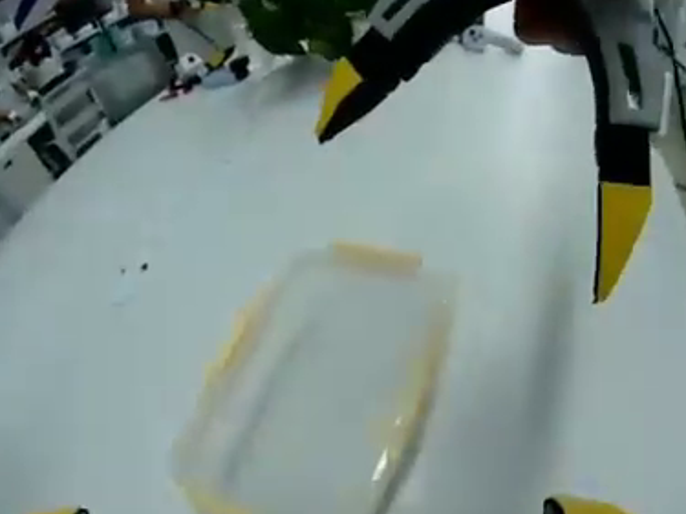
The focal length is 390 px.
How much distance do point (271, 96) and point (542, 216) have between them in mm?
559

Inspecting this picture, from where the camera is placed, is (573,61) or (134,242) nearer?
(134,242)

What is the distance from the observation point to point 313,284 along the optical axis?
337 mm

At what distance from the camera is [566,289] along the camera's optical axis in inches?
11.29

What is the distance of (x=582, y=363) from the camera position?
0.788ft

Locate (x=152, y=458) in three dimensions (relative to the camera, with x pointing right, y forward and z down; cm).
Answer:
(-14.7, 24.3, 15.0)

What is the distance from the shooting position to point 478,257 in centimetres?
32.6

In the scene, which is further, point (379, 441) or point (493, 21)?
point (493, 21)

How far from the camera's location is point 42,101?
73.36 inches

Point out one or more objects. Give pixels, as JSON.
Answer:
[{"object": "clear container", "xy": [311, 399]}]

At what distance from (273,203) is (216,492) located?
0.31 m

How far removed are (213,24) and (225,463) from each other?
52.53 inches

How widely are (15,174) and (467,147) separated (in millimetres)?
2647

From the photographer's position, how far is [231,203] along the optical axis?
17.90 inches

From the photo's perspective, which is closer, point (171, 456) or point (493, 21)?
point (171, 456)

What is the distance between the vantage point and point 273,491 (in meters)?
0.22

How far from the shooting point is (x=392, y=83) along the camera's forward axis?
0.19 meters

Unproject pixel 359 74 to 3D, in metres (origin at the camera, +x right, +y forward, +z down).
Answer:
(0.010, 0.185, -0.095)
